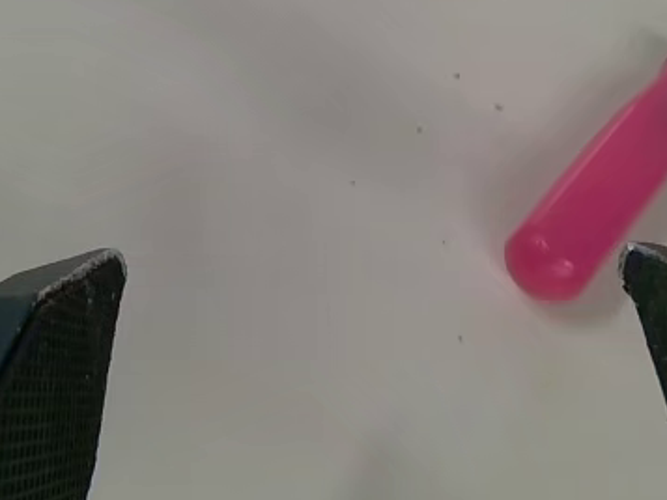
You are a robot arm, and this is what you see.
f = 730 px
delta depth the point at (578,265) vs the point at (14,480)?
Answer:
9.5cm
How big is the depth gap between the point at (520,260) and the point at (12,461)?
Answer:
9.8cm
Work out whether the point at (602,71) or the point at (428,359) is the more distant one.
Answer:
the point at (602,71)
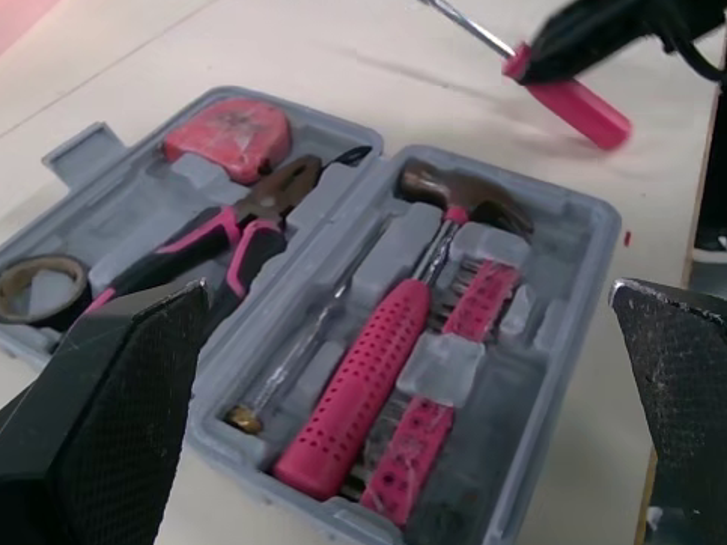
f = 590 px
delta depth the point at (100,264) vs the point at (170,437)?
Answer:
18.6cm
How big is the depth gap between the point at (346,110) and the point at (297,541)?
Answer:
16.9cm
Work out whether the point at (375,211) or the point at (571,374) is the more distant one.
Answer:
the point at (375,211)
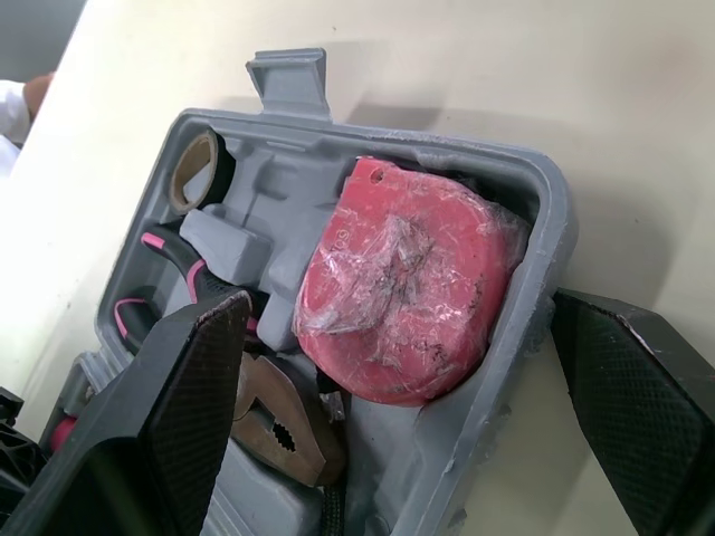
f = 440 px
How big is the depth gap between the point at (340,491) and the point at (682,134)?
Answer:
2.1cm
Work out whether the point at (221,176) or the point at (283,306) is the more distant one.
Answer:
the point at (221,176)
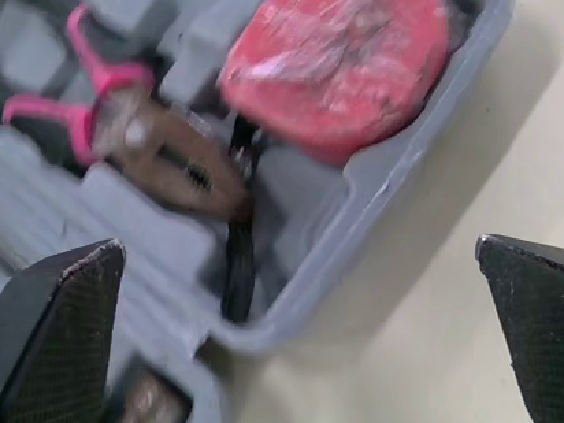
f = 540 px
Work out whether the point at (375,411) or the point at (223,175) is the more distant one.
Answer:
the point at (223,175)
